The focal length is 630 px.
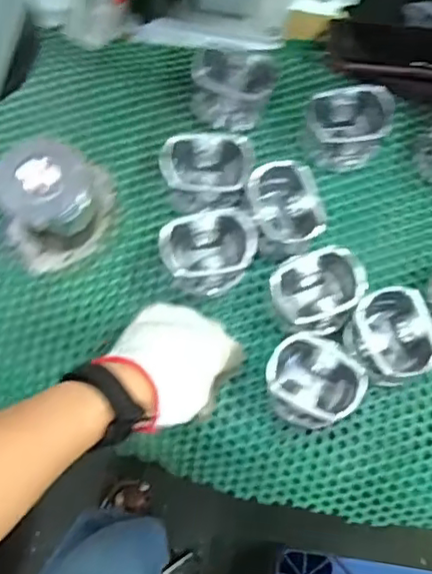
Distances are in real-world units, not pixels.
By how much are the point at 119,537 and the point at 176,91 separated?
56.9 cm

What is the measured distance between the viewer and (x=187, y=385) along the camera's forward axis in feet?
1.554

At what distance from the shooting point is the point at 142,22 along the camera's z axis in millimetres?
646

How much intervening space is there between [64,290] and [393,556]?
90.7 centimetres

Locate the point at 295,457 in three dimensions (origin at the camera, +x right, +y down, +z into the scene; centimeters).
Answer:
(6.9, 14.8, 53.5)

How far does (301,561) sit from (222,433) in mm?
617

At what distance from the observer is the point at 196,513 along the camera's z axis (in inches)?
47.50

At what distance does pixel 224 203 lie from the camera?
568 millimetres

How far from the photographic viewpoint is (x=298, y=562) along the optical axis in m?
1.033

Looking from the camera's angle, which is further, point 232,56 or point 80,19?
point 232,56

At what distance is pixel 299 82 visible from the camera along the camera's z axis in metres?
0.616

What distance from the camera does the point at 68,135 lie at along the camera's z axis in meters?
0.599

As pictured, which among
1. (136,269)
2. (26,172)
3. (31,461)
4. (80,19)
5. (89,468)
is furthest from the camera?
(89,468)

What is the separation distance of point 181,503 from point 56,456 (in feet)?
2.980

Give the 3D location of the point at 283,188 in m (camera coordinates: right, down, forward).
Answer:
(0.061, -0.089, 0.573)

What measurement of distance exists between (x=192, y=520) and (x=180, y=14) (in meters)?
0.917

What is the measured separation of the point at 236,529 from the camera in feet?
3.943

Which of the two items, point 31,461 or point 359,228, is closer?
point 31,461

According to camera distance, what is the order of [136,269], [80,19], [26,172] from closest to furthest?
[80,19] → [26,172] → [136,269]

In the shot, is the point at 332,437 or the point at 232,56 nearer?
the point at 332,437

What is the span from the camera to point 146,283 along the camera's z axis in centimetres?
56.0

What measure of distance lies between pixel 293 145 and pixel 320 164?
3.3 cm

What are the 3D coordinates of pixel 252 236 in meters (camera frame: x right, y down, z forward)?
(0.030, -0.042, 0.526)
